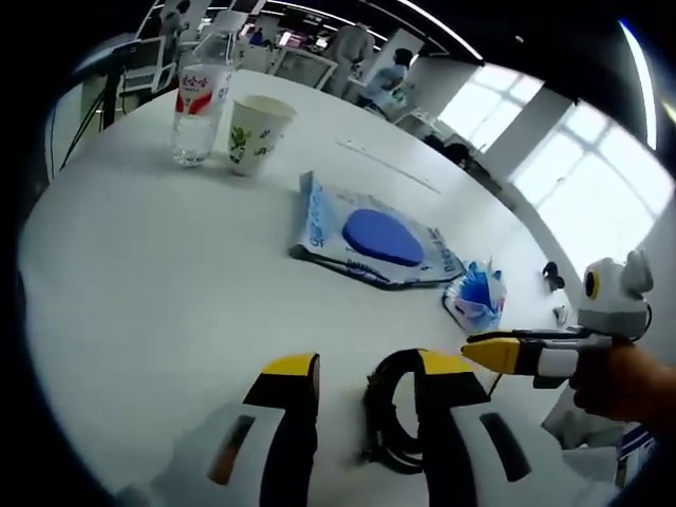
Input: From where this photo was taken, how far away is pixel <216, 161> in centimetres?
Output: It's 21 cm away.
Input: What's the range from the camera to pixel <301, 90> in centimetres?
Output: Approximately 62 cm.
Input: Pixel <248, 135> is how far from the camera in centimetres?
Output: It's roughly 18 cm from the lens.
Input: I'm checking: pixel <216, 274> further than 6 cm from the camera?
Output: yes
